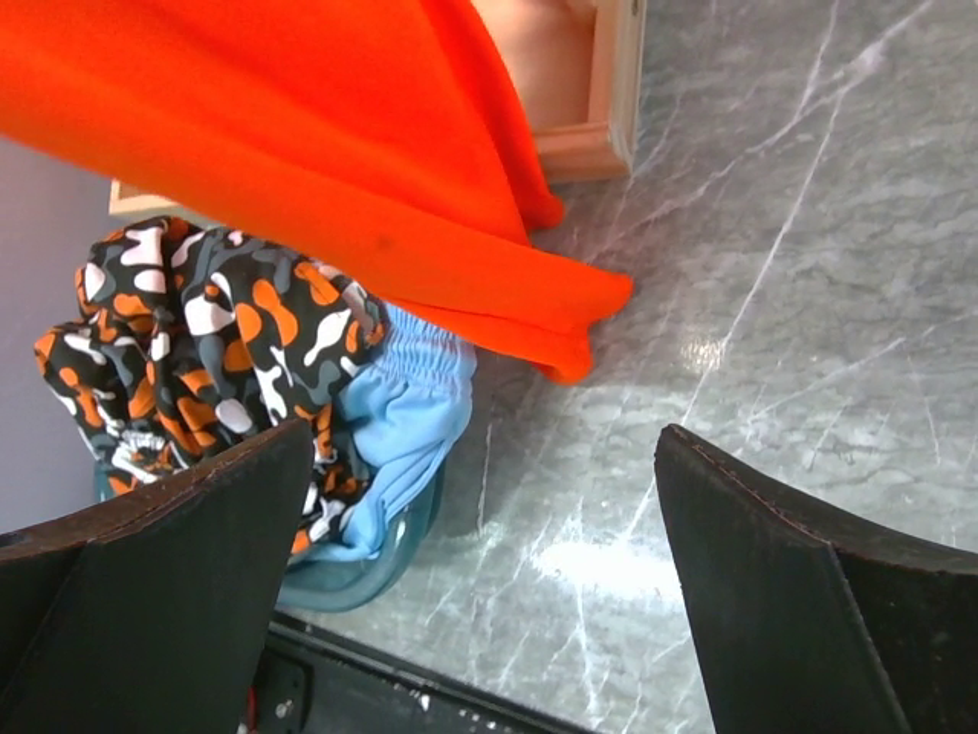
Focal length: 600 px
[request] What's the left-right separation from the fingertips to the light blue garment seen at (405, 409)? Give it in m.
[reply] left 0.054 metres
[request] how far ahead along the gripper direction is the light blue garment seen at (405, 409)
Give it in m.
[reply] 0.134 metres
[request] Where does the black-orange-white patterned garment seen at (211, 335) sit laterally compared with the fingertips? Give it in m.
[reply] left 0.192 metres
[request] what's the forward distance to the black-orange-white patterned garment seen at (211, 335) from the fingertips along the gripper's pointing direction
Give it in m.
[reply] 0.190 metres
